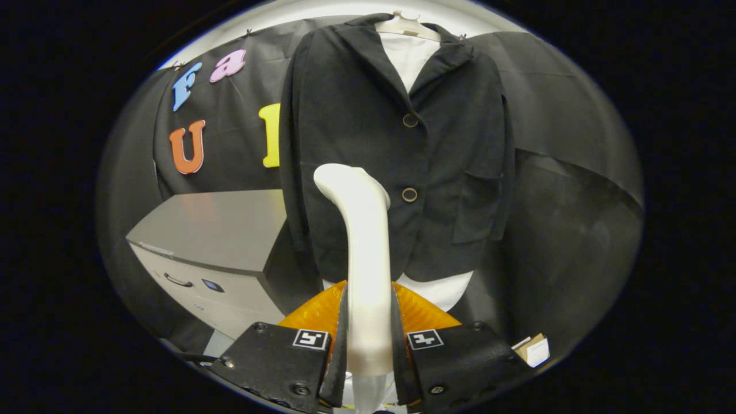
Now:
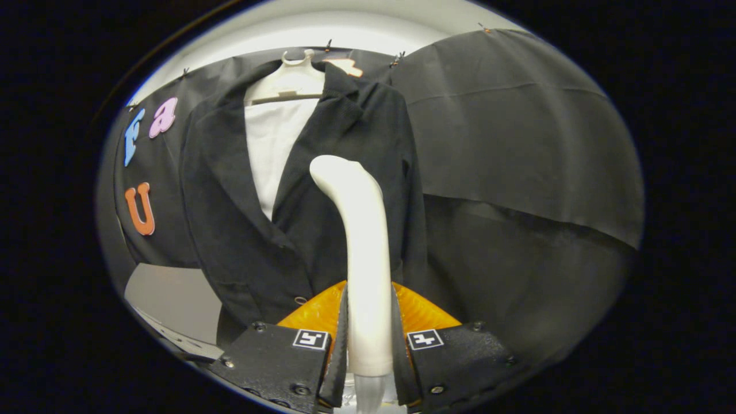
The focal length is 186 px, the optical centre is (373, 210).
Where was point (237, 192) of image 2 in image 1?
[386, 72]
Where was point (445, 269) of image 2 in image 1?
[510, 223]
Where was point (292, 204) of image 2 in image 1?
[428, 99]
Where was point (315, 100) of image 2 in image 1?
[436, 42]
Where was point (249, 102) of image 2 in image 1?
[377, 30]
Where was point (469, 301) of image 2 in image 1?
[527, 259]
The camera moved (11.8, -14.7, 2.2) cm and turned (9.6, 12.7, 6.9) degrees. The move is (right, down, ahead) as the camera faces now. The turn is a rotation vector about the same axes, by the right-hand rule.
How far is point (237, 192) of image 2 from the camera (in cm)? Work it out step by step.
Match in image 1: (386, 72)
Lens distortion: too large to triangulate
Depth ≈ 17.9 cm
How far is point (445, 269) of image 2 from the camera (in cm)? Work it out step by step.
Match in image 1: (510, 223)
Lens distortion: too large to triangulate
Depth ≈ 60.1 cm
